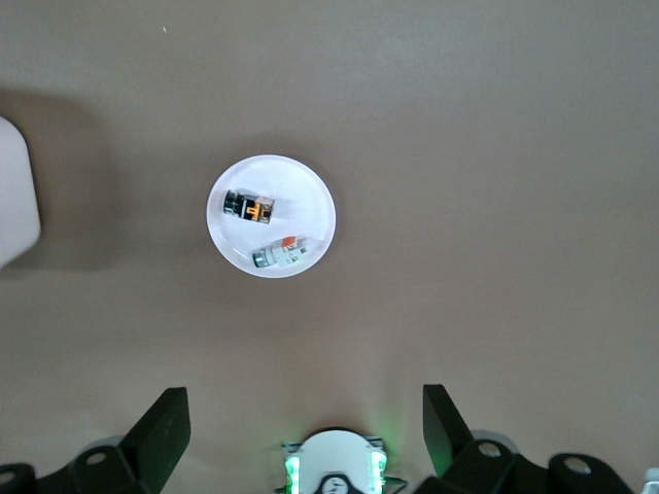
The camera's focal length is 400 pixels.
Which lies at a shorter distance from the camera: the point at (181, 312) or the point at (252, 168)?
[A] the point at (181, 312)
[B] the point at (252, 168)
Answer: B
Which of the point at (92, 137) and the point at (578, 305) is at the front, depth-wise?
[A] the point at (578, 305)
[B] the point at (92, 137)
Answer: B
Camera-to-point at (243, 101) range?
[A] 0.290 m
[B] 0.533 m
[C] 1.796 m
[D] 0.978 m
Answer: B
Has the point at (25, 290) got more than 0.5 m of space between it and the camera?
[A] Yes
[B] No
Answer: A
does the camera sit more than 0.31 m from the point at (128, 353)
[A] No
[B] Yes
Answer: B
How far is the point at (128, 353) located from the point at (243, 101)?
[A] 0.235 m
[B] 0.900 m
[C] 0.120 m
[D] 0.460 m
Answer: D
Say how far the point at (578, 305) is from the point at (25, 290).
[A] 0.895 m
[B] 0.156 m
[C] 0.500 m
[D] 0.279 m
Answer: A
